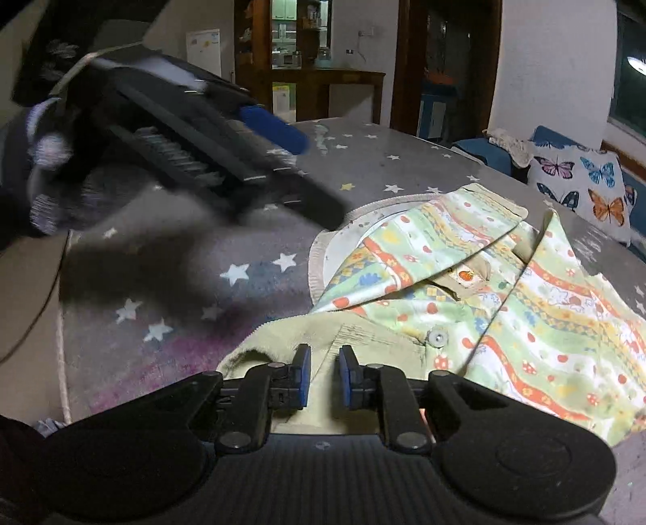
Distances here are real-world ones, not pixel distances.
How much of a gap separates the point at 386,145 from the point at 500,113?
5.339 ft

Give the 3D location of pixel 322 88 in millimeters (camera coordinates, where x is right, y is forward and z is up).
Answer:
(-8, 2448, 1818)

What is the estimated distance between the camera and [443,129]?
3012 mm

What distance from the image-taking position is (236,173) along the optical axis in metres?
0.094

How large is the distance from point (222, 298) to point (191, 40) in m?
4.393

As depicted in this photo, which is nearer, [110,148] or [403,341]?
[110,148]

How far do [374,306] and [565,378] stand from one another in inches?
6.07

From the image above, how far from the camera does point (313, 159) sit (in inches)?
18.01

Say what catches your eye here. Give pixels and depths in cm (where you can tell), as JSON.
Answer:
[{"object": "wooden cabinet", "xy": [319, 89]}, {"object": "shirt", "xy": [505, 291], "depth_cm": 23.1}]

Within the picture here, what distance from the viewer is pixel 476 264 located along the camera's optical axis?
25.8cm

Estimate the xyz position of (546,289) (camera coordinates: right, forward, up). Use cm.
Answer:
(20.7, 22.3, -0.9)

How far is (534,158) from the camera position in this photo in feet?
3.714

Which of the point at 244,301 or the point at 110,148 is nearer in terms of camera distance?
the point at 110,148

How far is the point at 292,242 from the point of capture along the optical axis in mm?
278

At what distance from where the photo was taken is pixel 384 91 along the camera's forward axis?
2135 mm

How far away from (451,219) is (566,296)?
5.78 inches

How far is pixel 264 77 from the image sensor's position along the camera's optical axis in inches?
82.82

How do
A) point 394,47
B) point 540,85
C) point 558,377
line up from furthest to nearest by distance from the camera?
point 394,47
point 540,85
point 558,377
